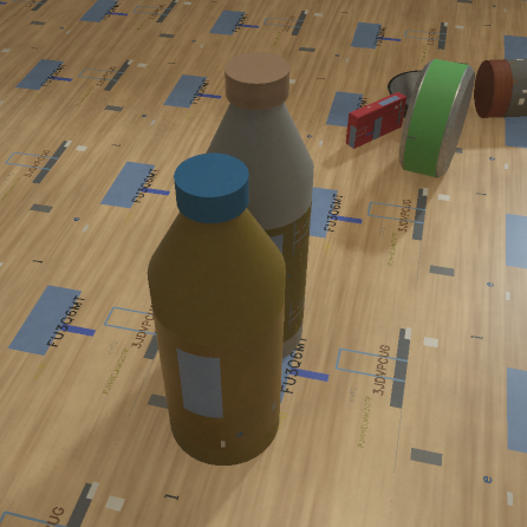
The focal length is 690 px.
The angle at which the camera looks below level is 43 deg.
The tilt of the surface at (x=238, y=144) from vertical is 25 deg.
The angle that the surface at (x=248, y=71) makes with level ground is 0 deg.
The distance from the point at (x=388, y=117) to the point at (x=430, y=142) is 9 cm.
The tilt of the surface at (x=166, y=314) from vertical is 0 deg.
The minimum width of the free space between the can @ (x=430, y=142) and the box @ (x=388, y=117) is 2 cm.
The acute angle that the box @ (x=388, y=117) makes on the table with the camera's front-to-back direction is 52 deg.
